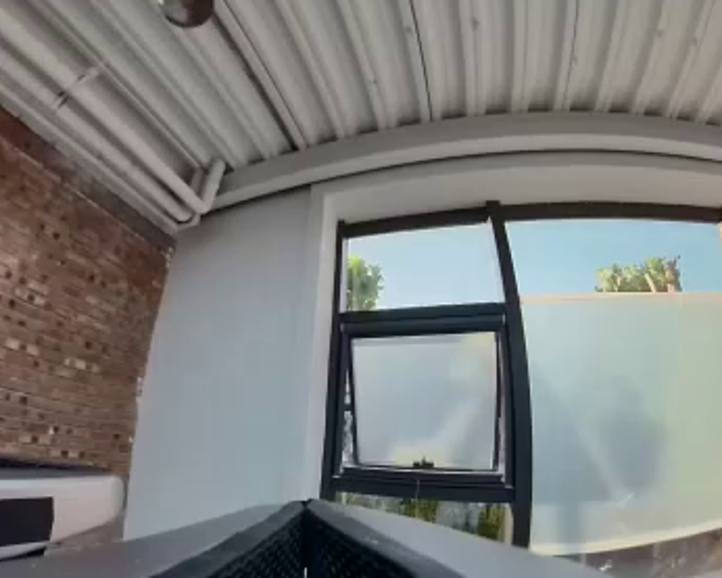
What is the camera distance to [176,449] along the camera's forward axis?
138.1 cm

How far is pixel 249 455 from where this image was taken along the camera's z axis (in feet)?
4.201

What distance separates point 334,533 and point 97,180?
2.231 m

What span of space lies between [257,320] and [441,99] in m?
1.551

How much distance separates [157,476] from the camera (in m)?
1.331

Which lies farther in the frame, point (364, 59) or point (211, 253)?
point (211, 253)

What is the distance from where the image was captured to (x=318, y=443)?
1.367 metres

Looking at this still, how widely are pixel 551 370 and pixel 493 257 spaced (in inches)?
27.26

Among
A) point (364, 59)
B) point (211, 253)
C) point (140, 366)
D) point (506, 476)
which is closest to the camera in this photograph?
point (506, 476)

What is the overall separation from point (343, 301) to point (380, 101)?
113.6 centimetres

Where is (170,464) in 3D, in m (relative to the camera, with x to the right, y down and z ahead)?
(-1.032, 0.942, 1.351)

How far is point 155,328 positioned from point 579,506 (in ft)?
8.557

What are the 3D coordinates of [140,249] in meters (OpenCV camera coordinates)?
(-1.421, -0.308, 1.783)

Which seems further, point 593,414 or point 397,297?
point 397,297

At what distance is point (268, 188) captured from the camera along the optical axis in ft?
6.425

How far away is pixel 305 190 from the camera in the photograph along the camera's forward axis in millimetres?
1954

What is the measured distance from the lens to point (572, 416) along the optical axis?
133.8 centimetres

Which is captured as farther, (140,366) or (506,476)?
(140,366)

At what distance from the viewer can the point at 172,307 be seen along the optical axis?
1842mm

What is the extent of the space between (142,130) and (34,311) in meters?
1.256

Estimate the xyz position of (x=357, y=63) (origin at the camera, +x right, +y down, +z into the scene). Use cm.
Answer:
(1.6, -115.6, 150.2)

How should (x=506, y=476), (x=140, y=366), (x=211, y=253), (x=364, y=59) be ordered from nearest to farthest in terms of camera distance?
(x=506, y=476) → (x=364, y=59) → (x=140, y=366) → (x=211, y=253)

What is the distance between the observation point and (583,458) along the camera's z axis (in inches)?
48.79
